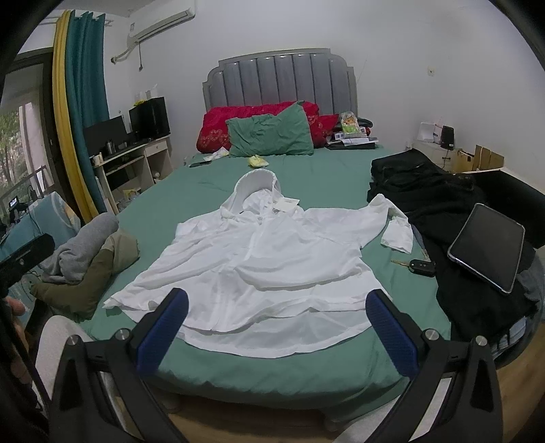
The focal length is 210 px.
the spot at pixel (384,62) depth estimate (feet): 5
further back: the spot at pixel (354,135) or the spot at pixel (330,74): spot at pixel (330,74)
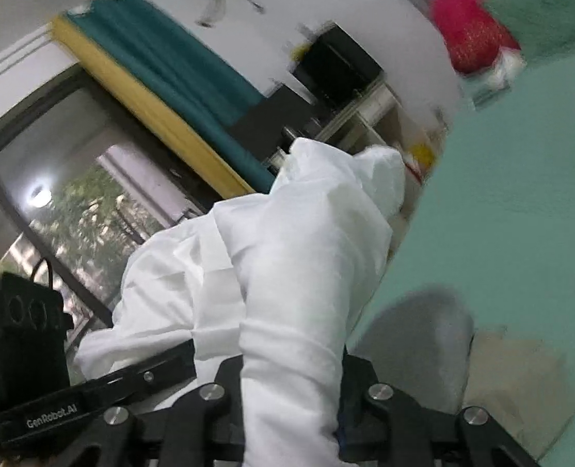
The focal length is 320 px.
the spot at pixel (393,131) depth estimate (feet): 6
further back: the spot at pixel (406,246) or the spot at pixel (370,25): spot at pixel (370,25)
